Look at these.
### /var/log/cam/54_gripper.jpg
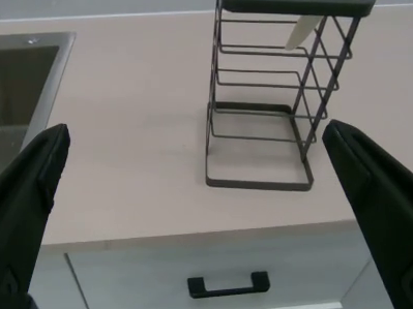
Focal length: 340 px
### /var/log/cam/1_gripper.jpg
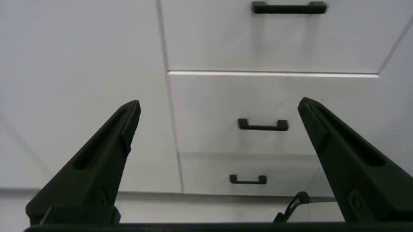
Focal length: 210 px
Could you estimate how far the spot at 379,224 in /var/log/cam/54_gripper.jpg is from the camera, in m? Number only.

0.10

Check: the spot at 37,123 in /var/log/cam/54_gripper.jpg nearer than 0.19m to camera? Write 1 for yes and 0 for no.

0

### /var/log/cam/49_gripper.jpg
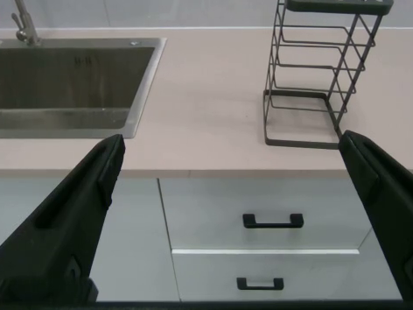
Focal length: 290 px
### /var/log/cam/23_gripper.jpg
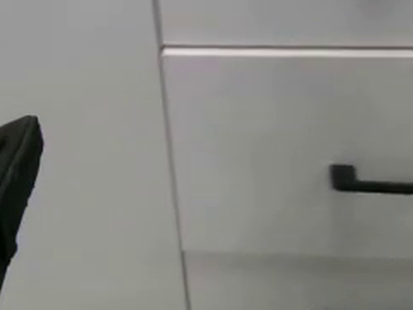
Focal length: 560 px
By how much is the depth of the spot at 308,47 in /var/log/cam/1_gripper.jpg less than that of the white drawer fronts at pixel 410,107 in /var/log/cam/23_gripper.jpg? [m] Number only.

0.09

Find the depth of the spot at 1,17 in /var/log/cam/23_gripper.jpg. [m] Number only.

0.43

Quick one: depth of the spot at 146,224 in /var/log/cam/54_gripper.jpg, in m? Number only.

0.34

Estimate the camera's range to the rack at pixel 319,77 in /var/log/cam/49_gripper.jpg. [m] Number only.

0.62

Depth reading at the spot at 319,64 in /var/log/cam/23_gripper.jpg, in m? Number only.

0.42

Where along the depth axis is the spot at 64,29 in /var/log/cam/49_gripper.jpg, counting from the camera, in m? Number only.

0.85

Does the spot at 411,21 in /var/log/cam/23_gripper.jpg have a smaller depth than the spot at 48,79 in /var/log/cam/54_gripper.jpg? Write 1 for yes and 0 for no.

1

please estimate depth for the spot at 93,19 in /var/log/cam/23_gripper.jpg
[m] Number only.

0.42

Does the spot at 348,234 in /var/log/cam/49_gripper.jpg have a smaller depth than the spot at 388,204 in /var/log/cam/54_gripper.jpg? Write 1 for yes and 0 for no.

0

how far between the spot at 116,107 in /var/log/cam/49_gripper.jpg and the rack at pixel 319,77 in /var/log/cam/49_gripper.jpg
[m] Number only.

0.54

